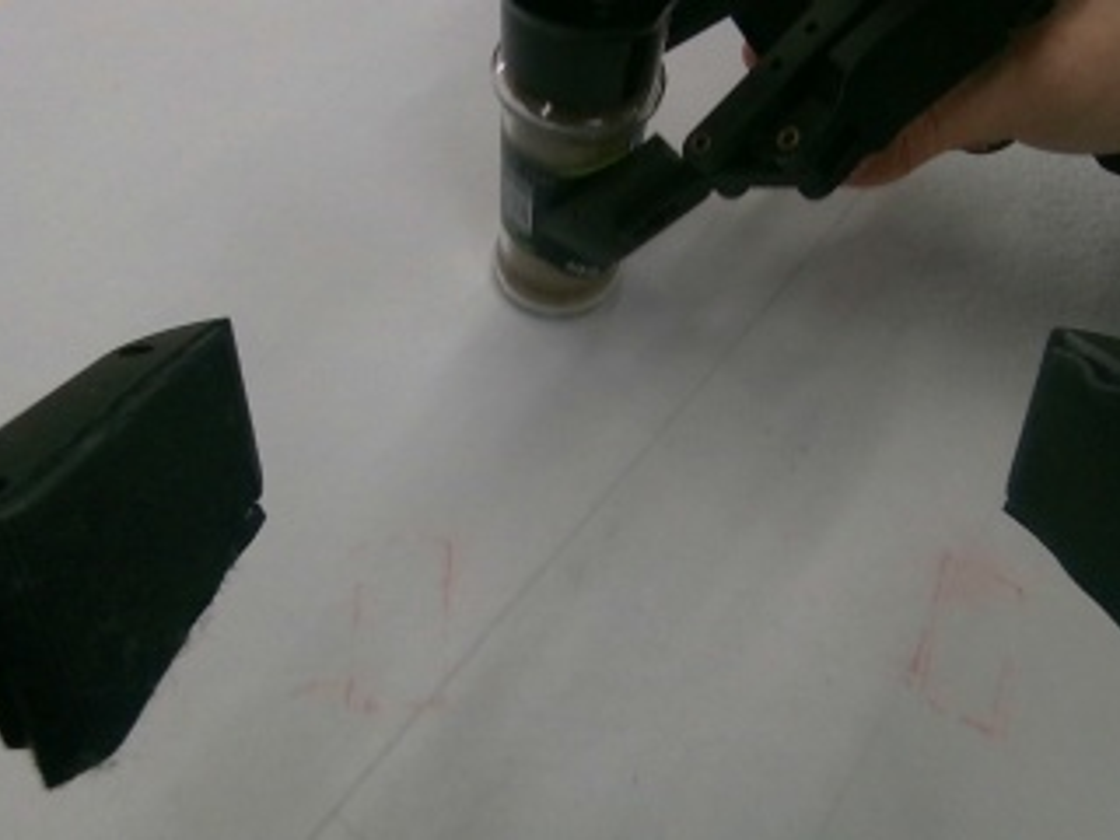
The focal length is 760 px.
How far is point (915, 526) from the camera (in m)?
0.219
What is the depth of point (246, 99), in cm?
27.4
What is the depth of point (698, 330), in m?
0.243
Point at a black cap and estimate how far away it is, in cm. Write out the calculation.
Pixel: (579, 43)
Edge pixels: (505, 56), (659, 56)
Span in the image = 659 - 505 = 154 px
Real span: about 3.4 cm
Distance from the camera = focal length * real span / span in the image = 760 * 3.4 / 154 = 16.8 cm
